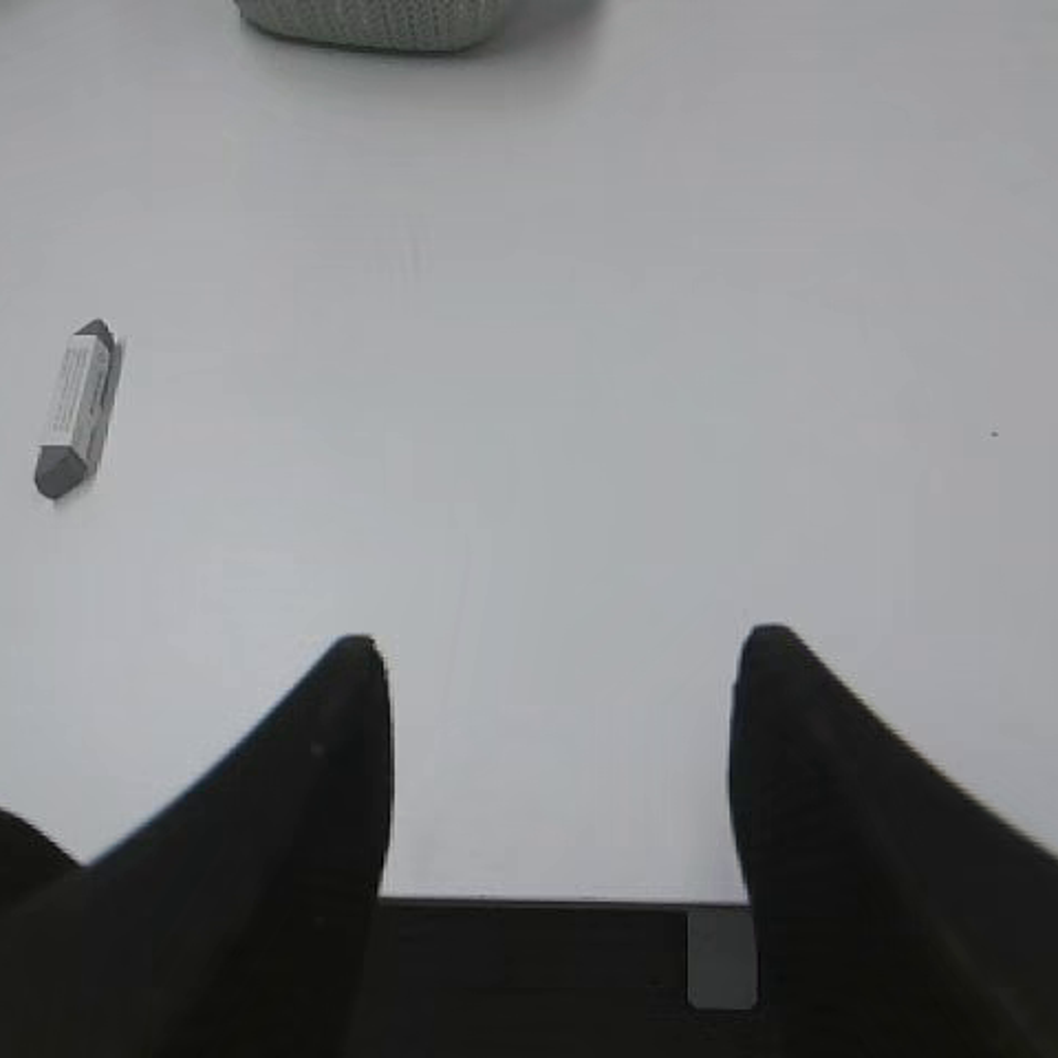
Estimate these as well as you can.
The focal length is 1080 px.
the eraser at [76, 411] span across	0.8 in
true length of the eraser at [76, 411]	2.6 in
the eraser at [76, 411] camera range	14.1 in
